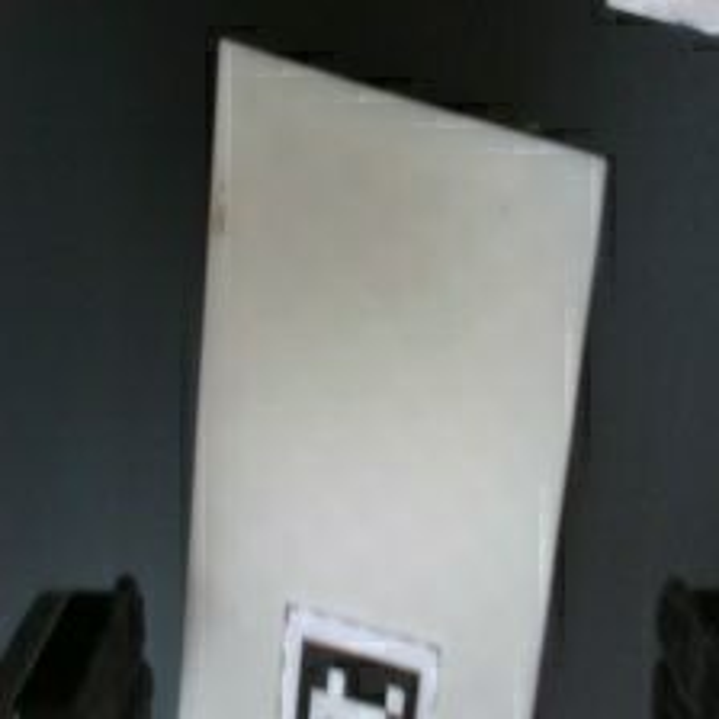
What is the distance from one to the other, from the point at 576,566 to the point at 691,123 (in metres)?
0.06

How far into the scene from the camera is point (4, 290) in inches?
4.34

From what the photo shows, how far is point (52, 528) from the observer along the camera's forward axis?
0.12m

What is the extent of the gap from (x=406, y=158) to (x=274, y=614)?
48 mm

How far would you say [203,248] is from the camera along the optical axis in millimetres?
109

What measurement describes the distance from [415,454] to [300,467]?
1.9 centimetres

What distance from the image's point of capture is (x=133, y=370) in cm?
11.2

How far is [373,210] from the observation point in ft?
0.26

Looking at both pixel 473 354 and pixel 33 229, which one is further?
pixel 33 229

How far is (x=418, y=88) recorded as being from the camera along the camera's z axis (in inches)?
4.15

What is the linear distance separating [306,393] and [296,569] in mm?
17

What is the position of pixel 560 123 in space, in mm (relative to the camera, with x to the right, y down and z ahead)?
(41, -27, 106)

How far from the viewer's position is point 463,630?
0.09 metres

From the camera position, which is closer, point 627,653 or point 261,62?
point 261,62

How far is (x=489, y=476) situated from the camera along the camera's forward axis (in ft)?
0.28

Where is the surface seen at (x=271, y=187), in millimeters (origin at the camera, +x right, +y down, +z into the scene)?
(-15, -15, 80)

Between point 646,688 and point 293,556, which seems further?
point 646,688

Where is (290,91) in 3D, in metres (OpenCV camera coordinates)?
(-0.011, -0.023, 0.079)

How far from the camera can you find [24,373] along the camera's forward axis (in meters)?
0.11

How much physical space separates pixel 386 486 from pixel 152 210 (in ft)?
0.20

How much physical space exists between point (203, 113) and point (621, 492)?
0.10 metres
